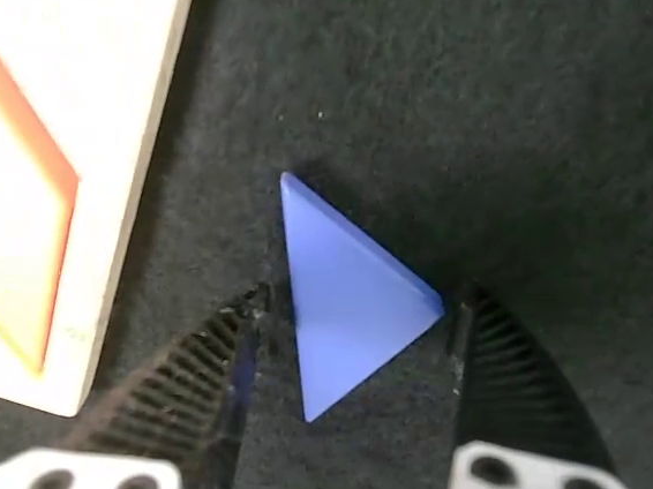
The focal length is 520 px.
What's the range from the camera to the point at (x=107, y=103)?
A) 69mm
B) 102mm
B
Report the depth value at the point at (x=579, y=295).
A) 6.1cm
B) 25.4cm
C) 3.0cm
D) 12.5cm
D
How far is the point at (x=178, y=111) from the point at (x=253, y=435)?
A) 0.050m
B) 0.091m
B
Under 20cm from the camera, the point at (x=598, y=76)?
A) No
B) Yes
B
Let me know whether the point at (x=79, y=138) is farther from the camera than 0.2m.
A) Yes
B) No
B
